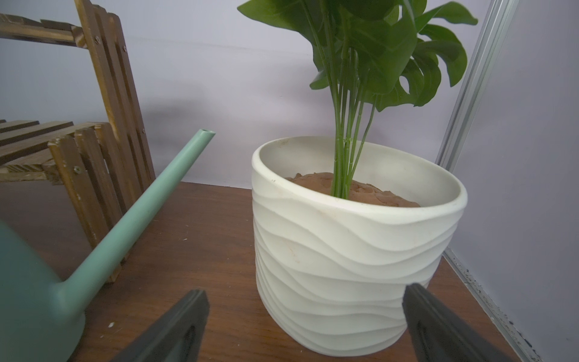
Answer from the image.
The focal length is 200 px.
Query: Compared with the jaws, is the white ribbed pot at 344,251 on the left or the right? Reply in plain English.
Result: To bring the tool in line with the white ribbed pot at 344,251, nudge it right.
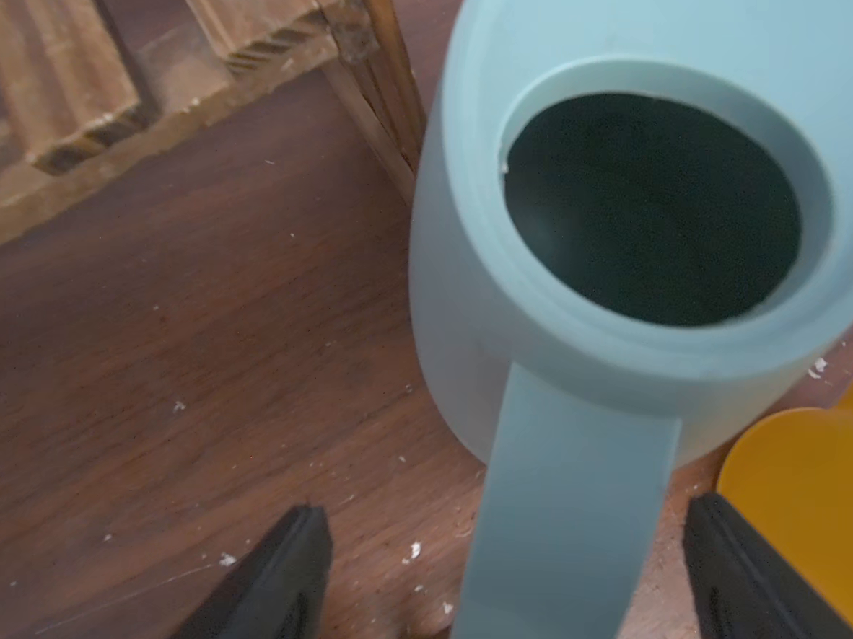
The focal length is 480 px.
Query: Compared with the jaws, is the mint green plastic watering can at 639,3 on the left or the right? Reply in plain English.
Result: To bring the tool in line with the mint green plastic watering can at 639,3, nudge it right.
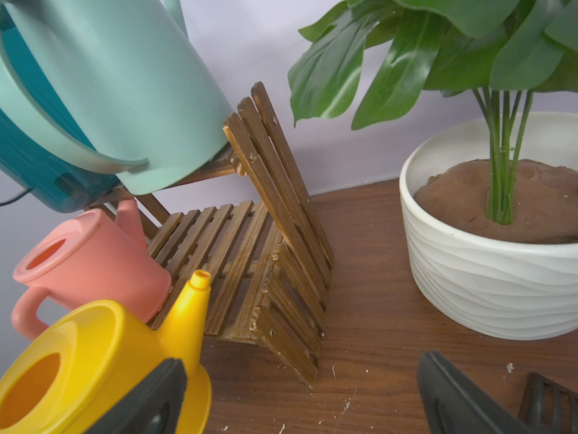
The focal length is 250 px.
Query: Compared with the jaws, is the scoop at 562,406 on the left or the right? Reply in plain English.
Result: To bring the tool in line with the scoop at 562,406, nudge it right.
